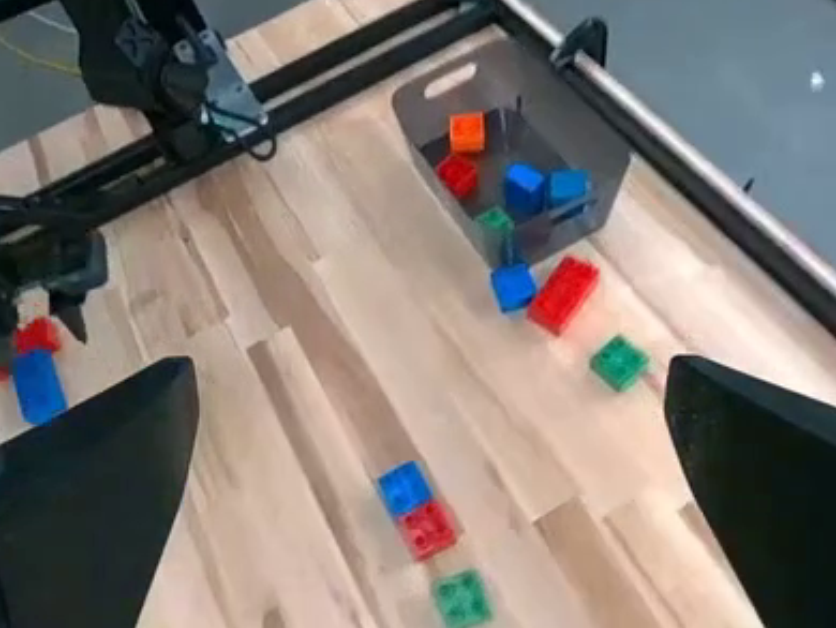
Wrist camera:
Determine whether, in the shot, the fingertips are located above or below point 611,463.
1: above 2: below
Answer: 1
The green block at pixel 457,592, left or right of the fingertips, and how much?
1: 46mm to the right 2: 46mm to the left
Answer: 1
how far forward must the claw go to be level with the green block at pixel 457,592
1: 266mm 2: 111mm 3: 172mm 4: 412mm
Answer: 1
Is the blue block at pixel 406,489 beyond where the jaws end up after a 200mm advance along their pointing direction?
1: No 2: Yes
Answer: 2
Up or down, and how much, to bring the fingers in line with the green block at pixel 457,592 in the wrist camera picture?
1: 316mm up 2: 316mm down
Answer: 2
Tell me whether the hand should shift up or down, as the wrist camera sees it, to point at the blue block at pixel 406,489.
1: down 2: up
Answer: 1
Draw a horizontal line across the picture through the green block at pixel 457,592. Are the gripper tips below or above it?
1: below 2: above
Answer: 2
